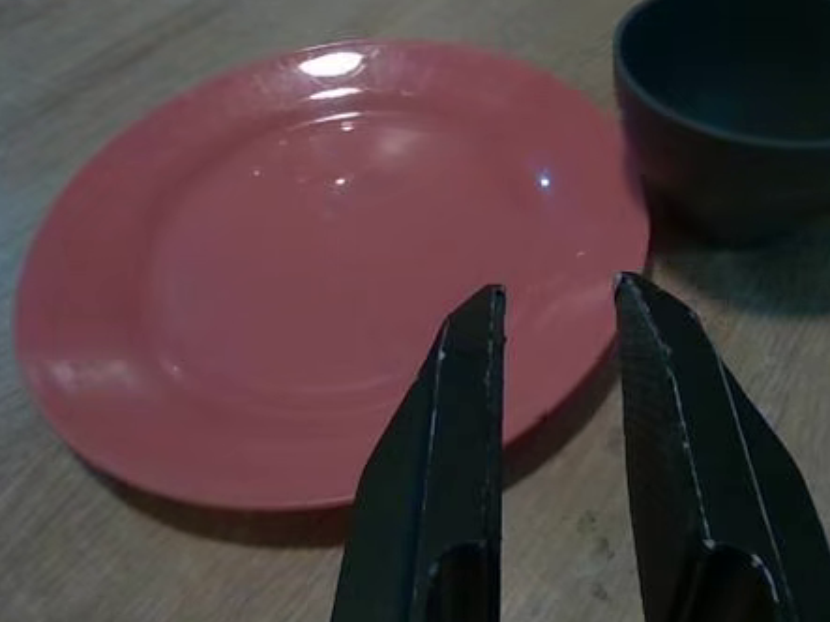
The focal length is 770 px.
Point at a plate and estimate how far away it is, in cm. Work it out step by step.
Pixel: (244, 280)
Edges: (29, 384), (625, 161)
Size in pixels = √((625 − 29)² + (384 − 161)²) = 636 px
Real size ≈ 20.6 cm
Distance = focal length × real size / size in pixels = 770 × 20.6 / 636 = 24.9 cm
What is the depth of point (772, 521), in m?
0.066
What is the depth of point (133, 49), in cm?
38.5
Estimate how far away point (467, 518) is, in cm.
6.7
